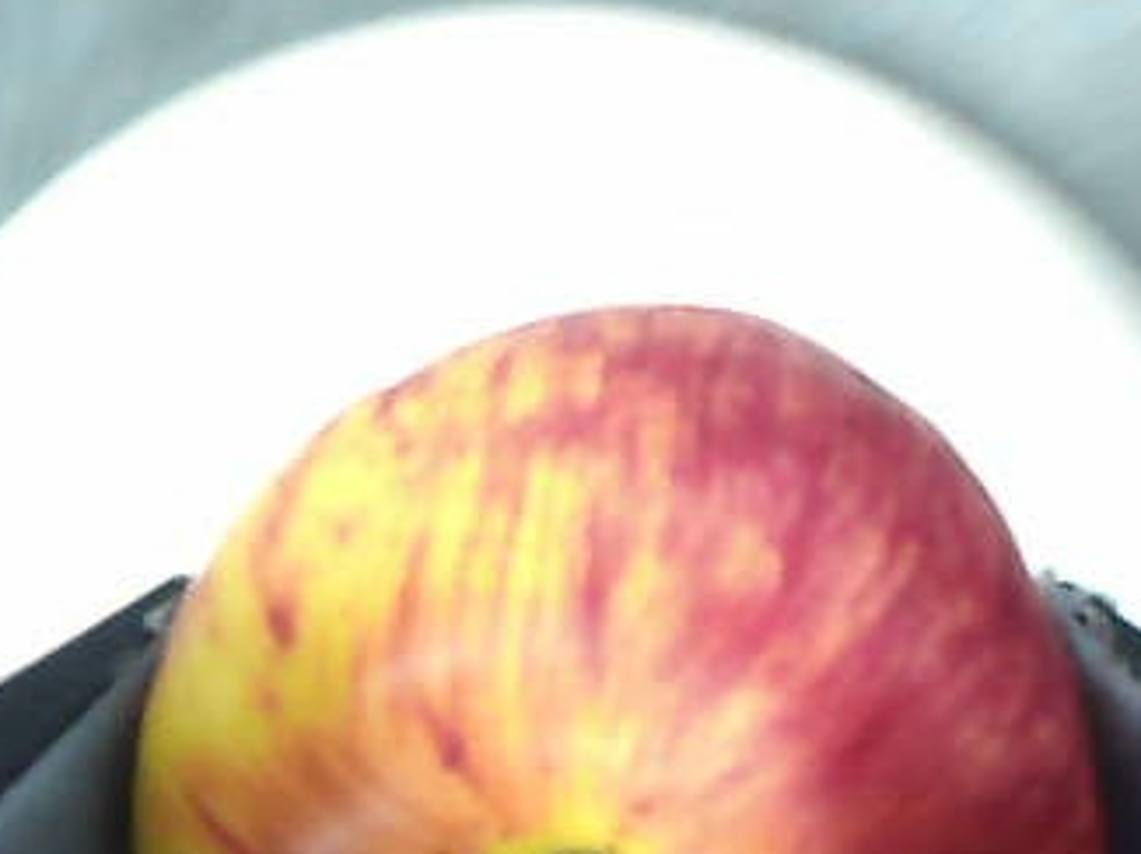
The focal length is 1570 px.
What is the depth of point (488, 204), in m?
0.23
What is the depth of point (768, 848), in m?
0.09
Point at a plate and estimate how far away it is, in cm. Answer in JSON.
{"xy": [404, 187], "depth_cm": 22.6}
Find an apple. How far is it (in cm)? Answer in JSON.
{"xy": [624, 684], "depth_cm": 9.0}
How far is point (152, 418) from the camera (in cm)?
23.0
